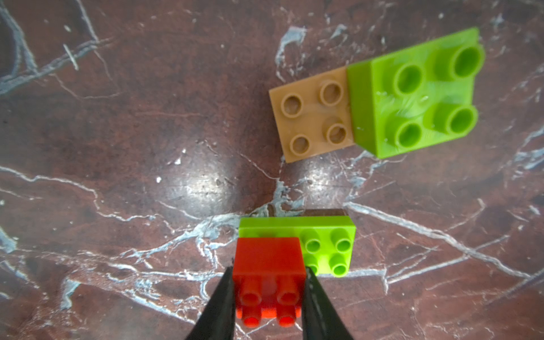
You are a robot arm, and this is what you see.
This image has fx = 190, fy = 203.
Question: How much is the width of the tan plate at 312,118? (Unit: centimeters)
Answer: 3.1 cm

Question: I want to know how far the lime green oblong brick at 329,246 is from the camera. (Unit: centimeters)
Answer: 10.6 cm

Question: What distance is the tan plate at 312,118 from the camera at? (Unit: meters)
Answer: 0.083 m

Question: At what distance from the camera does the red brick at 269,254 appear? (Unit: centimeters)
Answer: 8.8 cm

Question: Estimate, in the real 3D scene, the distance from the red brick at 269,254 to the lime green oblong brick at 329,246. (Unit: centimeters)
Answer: 3.9 cm

